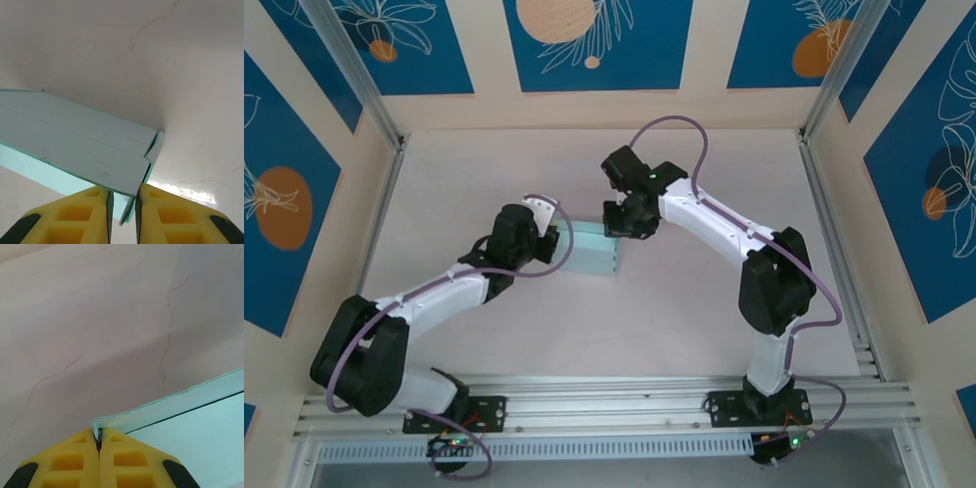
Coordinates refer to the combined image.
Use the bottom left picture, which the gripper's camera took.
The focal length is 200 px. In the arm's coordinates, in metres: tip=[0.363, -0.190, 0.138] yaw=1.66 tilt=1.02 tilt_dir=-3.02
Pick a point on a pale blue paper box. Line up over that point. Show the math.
Pale blue paper box: pixel (199, 432)
Where the gripper would land: (108, 467)
Gap right in the image ≈ 0.076 m
Gap up in the image ≈ 0.019 m
Image right, in the arm's axes = (cos(yaw), sin(yaw)) = (cos(1.66), sin(1.66)) = (-0.089, 0.996)
Image up, in the arm's axes = (-sin(yaw), cos(yaw)) = (-0.996, -0.089)
Move = gap right × image right + gap up × image up = 0.076 × (-0.089, 0.996) + 0.019 × (-0.996, -0.089) = (-0.026, 0.074) m
Goal = tip + move = (0.363, -0.190) + (-0.026, 0.074) = (0.337, -0.116) m
Length of the move = √((-0.026)² + 0.074²) = 0.078 m
Lined up before moving (within 0.02 m)? 0.078 ≥ 0.02, so no
